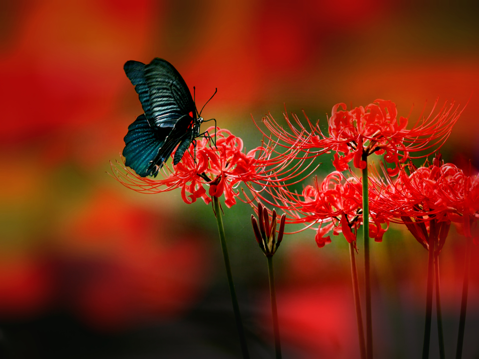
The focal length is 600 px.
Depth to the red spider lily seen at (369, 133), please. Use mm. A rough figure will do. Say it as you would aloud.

four hundred forty millimetres

